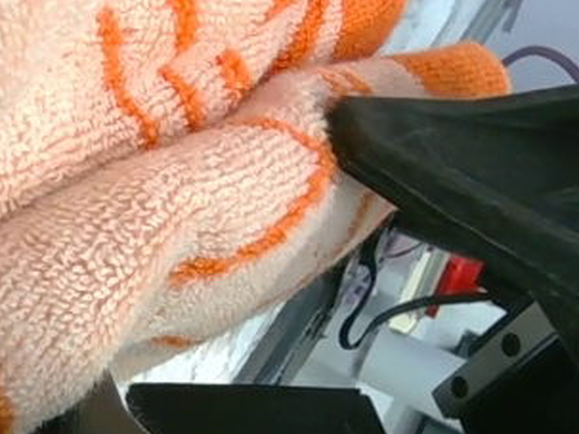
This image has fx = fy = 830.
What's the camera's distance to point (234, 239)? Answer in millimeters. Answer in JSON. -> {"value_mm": 128}
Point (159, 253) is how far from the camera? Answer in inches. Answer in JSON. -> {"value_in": 4.3}
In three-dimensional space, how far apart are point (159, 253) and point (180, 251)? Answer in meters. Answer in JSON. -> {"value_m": 0.007}
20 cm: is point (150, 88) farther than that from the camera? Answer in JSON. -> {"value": false}
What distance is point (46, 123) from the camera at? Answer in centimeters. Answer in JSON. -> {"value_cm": 10.0}
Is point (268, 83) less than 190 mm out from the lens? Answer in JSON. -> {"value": true}
